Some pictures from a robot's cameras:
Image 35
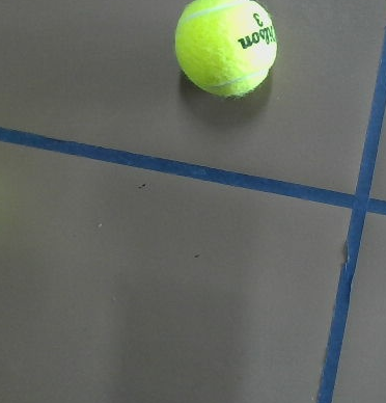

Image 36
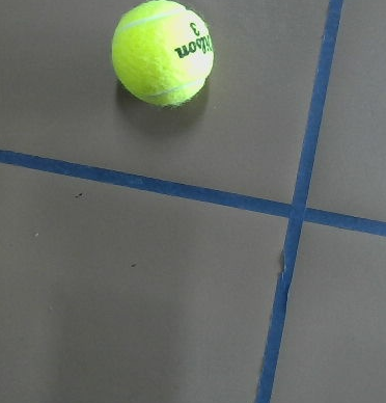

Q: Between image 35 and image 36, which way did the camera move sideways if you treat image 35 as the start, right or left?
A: Right
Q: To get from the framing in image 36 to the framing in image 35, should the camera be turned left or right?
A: Left
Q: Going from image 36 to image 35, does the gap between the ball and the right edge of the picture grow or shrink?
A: Shrink
